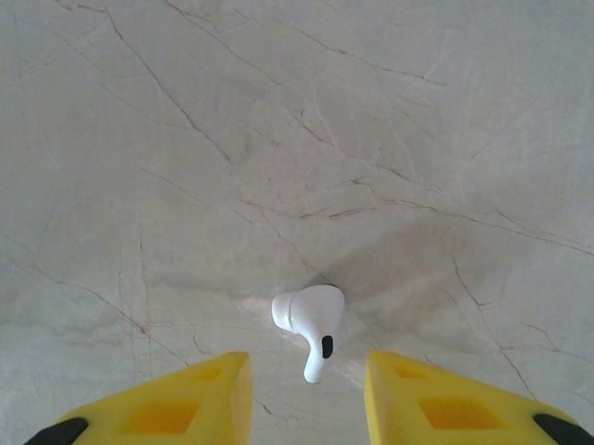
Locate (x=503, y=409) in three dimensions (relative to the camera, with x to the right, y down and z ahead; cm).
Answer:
(3.2, 2.9, 6.4)

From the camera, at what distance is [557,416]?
6.2cm

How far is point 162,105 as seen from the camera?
127 millimetres

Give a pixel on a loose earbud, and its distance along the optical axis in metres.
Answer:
(307, 315), 0.119 metres

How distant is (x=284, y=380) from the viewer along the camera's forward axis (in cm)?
13.6

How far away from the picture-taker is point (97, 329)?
0.486 ft

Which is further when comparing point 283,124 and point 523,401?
point 283,124

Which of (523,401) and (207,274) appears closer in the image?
(523,401)

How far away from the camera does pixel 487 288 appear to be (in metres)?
0.117

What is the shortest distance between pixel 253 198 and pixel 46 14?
8.8 cm

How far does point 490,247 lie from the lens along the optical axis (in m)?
0.114

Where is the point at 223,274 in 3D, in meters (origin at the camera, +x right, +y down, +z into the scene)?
(-0.023, 0.017, 0.133)

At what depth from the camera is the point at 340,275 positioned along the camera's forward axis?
0.411 feet

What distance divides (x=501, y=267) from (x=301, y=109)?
71 millimetres

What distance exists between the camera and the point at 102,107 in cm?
13.2

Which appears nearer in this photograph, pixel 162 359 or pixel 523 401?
pixel 523 401

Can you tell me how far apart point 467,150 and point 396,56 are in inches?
1.23

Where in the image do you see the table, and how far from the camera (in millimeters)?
[285,119], 120 millimeters

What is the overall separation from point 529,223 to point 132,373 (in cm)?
13.7
